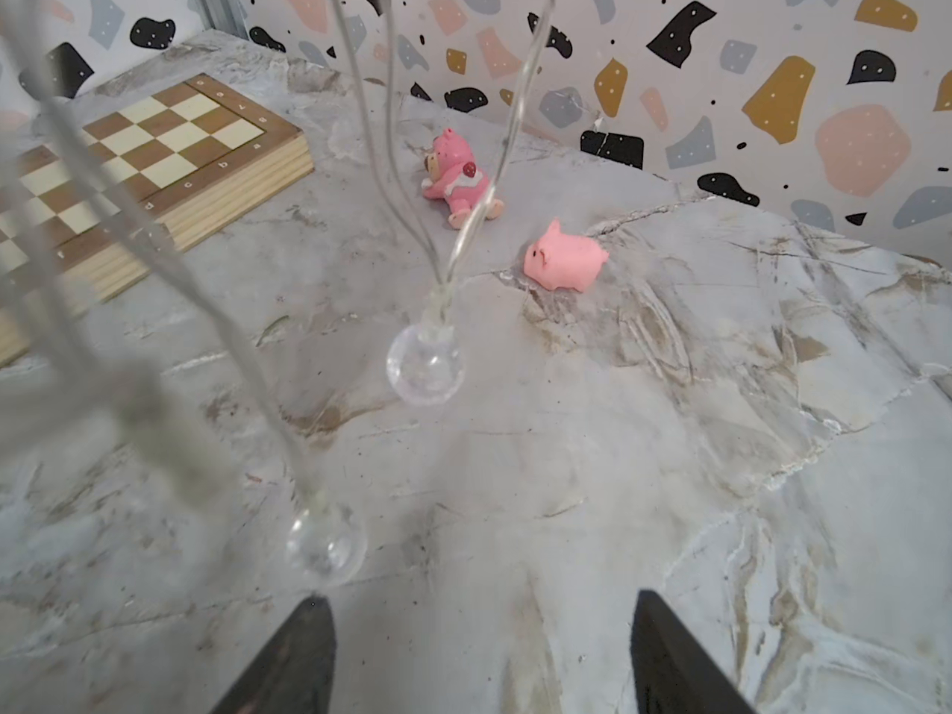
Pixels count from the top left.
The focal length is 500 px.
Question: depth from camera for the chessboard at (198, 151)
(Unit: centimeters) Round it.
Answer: 33 centimeters

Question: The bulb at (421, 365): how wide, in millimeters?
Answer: 40 millimeters

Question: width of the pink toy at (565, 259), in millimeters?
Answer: 40 millimeters

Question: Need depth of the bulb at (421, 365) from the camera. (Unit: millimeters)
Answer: 270 millimeters

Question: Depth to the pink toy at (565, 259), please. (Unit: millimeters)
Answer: 289 millimeters

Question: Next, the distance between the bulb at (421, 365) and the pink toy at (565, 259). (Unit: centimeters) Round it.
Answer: 10 centimeters

